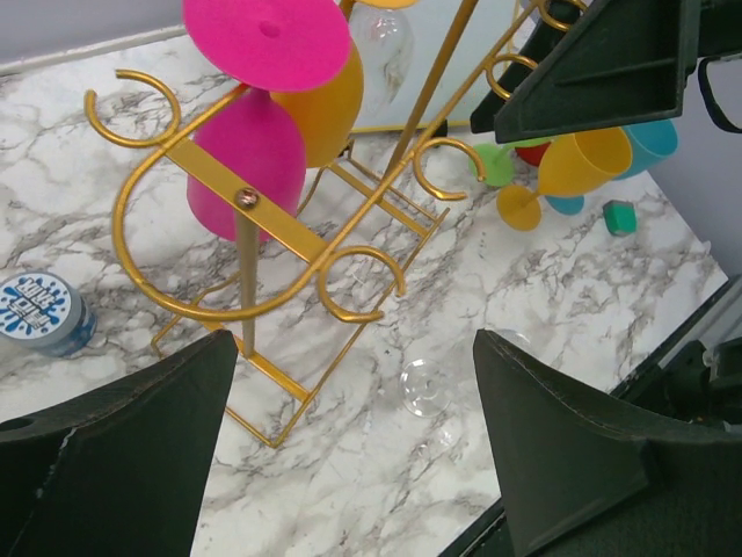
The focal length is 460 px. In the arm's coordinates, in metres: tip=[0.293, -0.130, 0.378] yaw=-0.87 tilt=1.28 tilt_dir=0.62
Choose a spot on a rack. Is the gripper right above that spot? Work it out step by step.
Rack: at (261, 221)
Going straight down, the gripper lands at: (270, 430)
Error right in the picture: about -0.034 m
Error up in the picture: about 0.053 m
Picture right, in the arm's axes = (cos(yaw), sin(yaw)) = (cos(-0.87), sin(-0.87)) = (0.645, -0.764)
Picture up, in the arm's axes = (-sin(yaw), cos(yaw)) = (0.764, 0.645)
Move = error right * picture right + error up * picture up = -0.034 * (0.645, -0.764) + 0.053 * (0.764, 0.645) = (0.019, 0.060) m
Target = tip + move = (0.293, -0.130) + (0.019, 0.060) = (0.312, -0.070) m
Distance to move = sqrt(0.019^2 + 0.060^2) = 0.063 m
Lined up (within 0.02 m)? 0.063 >= 0.02, so no
